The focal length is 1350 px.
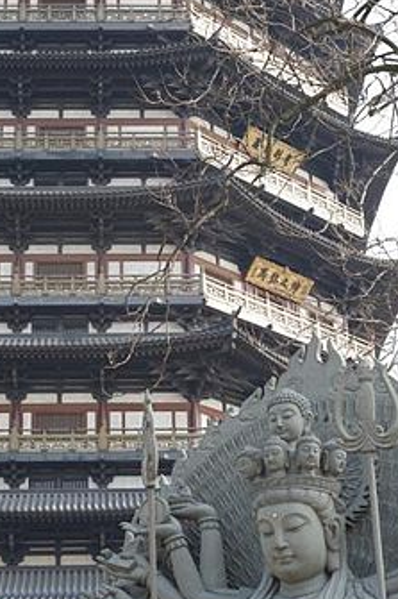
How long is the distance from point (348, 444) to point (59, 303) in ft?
60.1

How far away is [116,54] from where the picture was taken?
25137 millimetres

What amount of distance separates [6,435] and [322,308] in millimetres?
7319

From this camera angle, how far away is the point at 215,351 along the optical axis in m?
23.1

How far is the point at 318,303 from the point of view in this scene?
2734 cm

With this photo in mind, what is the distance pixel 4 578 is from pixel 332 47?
14.7 m

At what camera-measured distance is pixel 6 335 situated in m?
23.8

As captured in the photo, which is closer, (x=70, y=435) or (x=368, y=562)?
(x=368, y=562)

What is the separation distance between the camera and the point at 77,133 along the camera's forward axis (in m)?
25.9

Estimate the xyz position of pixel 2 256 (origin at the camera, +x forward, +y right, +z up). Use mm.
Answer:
(25128, -3658, 796)

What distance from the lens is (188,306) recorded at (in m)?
23.7

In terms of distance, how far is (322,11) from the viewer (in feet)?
34.5

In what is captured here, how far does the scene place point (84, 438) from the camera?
23.3m

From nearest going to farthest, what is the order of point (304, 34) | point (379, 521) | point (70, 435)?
point (379, 521) < point (304, 34) < point (70, 435)

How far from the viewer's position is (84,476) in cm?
2356

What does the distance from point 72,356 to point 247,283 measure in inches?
165

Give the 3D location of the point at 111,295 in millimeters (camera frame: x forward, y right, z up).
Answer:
(24047, -1554, 63)

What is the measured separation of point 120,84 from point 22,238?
3.68m

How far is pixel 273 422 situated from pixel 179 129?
2005 centimetres

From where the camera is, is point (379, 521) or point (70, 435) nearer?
point (379, 521)

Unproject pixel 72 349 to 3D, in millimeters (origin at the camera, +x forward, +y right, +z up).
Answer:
(23145, -2166, -854)

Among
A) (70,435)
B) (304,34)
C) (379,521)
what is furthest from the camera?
(70,435)

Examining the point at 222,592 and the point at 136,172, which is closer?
the point at 222,592
